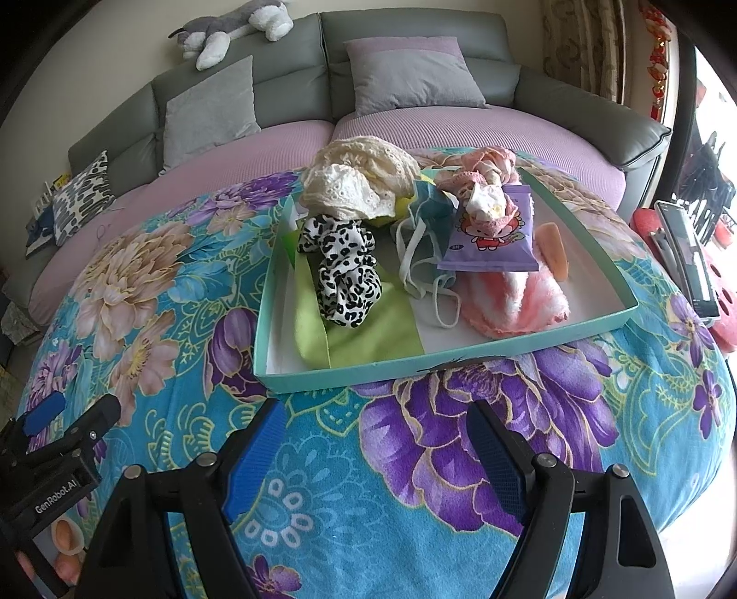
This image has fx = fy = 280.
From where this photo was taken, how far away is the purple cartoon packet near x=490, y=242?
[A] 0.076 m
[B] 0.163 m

[B]

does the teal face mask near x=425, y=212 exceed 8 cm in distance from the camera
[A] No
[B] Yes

[B]

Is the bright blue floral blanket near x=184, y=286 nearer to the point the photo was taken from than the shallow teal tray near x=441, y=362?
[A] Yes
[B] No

[B]

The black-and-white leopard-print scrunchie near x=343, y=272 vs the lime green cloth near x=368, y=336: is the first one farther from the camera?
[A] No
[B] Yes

[A]

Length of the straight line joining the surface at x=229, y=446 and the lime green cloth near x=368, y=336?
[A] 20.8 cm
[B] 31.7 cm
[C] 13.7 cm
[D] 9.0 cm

[C]

